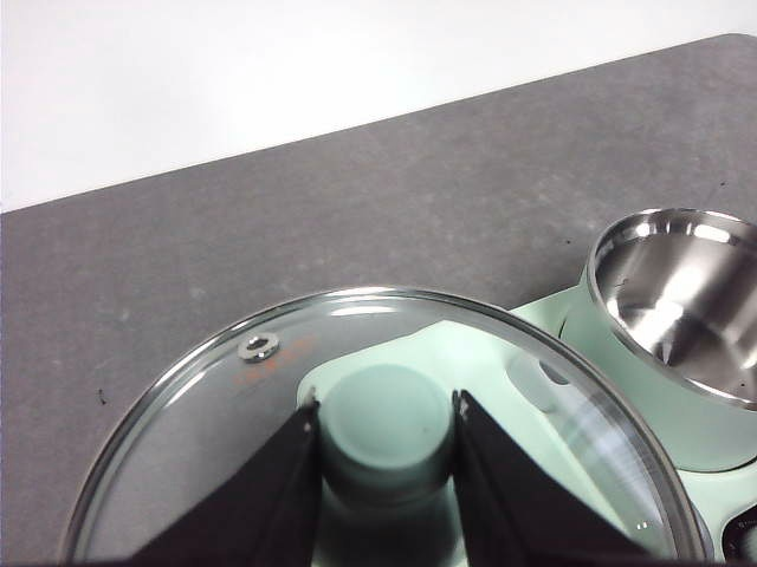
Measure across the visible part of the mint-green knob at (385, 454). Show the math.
True size ≈ 2.9 cm
Edges: (385, 365), (385, 504)
Size in the image = 504 − 365 = 139 px
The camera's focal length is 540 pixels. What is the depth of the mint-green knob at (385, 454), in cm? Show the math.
Depth = focal length × true size ÷ size in the image = 540 × 2.9 ÷ 139 = 11.3 cm
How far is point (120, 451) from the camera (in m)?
0.151
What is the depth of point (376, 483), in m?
0.103
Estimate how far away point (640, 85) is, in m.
0.778
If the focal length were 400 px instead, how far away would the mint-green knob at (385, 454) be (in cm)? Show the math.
Depth = focal length × true size ÷ size in the image = 400 × 2.9 ÷ 139 = 8.3 cm
